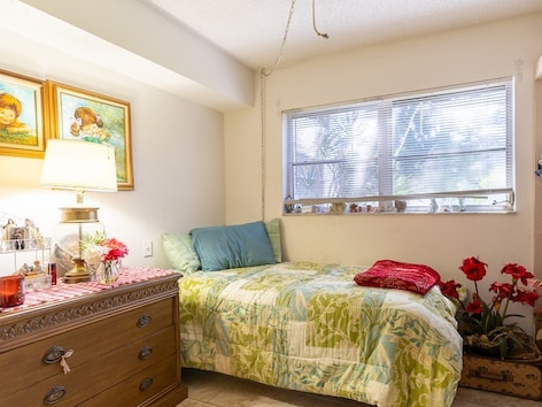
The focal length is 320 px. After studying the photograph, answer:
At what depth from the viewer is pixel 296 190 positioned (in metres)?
3.03

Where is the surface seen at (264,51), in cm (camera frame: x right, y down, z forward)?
(-4, -127, 270)

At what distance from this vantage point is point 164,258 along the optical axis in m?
2.59

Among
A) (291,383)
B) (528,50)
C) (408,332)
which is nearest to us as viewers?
(408,332)

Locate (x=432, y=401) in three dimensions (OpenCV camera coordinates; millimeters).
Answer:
(738, 904, 1335)

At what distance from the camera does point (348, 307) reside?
160cm

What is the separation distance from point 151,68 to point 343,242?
76.1 inches

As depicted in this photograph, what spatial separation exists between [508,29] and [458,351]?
2.20 meters

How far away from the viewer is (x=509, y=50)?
209 centimetres

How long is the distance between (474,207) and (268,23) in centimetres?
202

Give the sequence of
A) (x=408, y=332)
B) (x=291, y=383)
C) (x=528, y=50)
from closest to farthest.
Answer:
(x=408, y=332)
(x=291, y=383)
(x=528, y=50)

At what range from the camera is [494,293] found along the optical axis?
204 centimetres

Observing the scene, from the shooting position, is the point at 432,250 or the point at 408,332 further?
the point at 432,250

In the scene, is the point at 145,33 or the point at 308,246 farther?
the point at 308,246

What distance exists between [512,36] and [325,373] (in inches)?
100

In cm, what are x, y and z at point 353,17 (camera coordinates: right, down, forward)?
(58, -129, 219)

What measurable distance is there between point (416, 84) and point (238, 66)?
60.8 inches

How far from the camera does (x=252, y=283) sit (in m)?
2.04

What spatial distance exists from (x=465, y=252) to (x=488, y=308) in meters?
0.42

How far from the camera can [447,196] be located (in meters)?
2.28

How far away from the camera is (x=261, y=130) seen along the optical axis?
3.09 m

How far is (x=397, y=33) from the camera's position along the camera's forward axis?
7.77 ft

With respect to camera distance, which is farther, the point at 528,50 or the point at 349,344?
the point at 528,50
